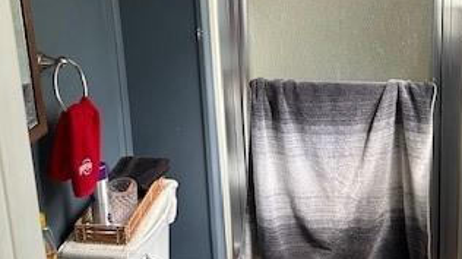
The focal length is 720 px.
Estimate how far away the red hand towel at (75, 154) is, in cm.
179.0
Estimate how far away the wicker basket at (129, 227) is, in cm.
192.3
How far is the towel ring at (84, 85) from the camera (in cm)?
188.7
